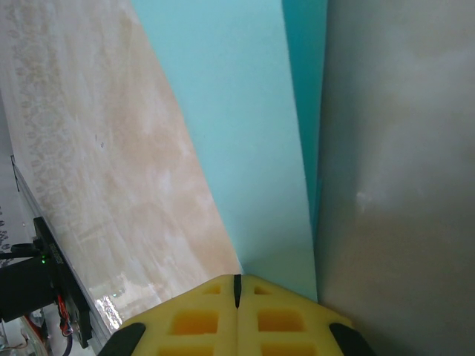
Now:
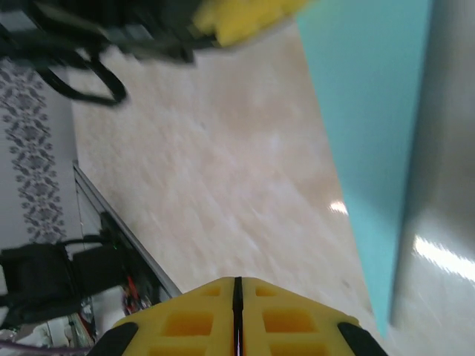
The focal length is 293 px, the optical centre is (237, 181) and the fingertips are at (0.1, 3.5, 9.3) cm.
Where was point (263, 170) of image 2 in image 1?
[158, 215]
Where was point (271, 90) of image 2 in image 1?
[159, 116]
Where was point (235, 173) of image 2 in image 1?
[134, 210]
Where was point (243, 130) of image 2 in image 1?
[137, 160]
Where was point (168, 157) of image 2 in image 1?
[79, 174]
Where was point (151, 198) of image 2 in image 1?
[70, 214]
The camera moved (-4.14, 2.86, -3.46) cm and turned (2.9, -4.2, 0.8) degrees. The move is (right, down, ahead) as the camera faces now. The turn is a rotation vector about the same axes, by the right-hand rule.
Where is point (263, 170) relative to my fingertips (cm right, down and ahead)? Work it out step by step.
Same point in image 1: (158, 215)
Lens distortion: small
With the camera's turn undone = (158, 215) rotated by (-2.9, 4.2, -0.8) degrees = (181, 230)
Parallax in x = 181 − 263 = -82 px
Pixels from centre = 181 − 237 = -56 px
Depth = (focal length × move right − pixels from centre × move ahead) / parallax = (293 × (-4.14) − (-56) × (-3.46)) / (-82) = (-1213.02 − 193.76) / (-82) = -1406.78 / (-82) = 17.2 cm
Right of the camera = (x − centre x) × depth / focal length = (263 − 237) × 17.2 / 293 = 1.5 cm
Down from the camera = (y − centre y) × depth / focal length = (170 − 181) × 17.2 / 293 = -0.6 cm
Offset = (right, down, depth) − fingertips = (1.5, -0.6, 17.2) − (0.1, 3.5, 9.3) = (1.4, -4.1, 7.9) cm
Between the fingers? no
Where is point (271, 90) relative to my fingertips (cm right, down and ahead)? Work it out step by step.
Same point in image 1: (159, 116)
Lens distortion: small
With the camera's turn undone = (159, 116) rotated by (-2.9, 4.2, -0.8) degrees = (181, 133)
Parallax in x = 181 − 271 = -90 px
Pixels from centre = 181 − 237 = -56 px
Depth = (focal length × move right − pixels from centre × move ahead) / parallax = (293 × (-4.14) − (-56) × (-3.46)) / (-90) = (-1213.02 − 193.76) / (-90) = -1406.78 / (-90) = 15.6 cm
Right of the camera = (x − centre x) × depth / focal length = (271 − 237) × 15.6 / 293 = 1.8 cm
Down from the camera = (y − centre y) × depth / focal length = (90 − 181) × 15.6 / 293 = -4.8 cm
Offset = (right, down, depth) − fingertips = (1.8, -4.8, 15.6) − (0.1, 3.5, 9.3) = (1.7, -8.3, 6.3) cm
Between the fingers? no
